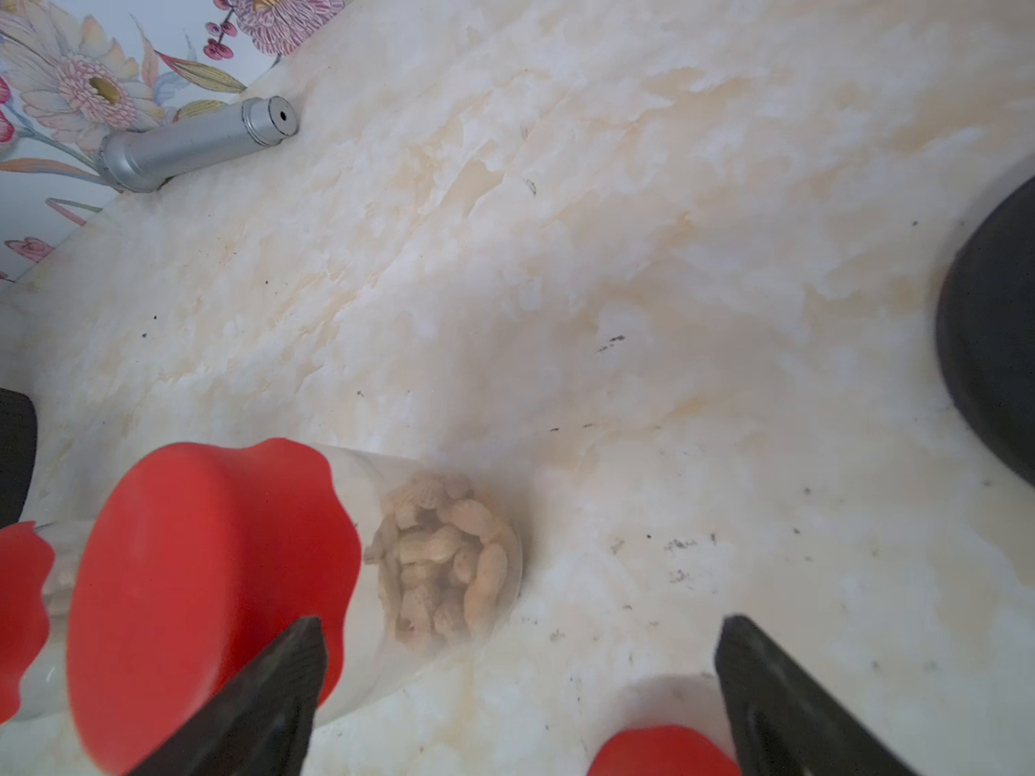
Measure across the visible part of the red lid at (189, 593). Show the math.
Physical span: about 7.0 cm
Edges: (68, 638), (356, 532)
Apparent span = sqrt((356 - 68)^2 + (638 - 532)^2) = 307 px
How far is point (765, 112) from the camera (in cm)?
19.1
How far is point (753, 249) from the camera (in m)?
0.182
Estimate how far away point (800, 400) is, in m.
0.164
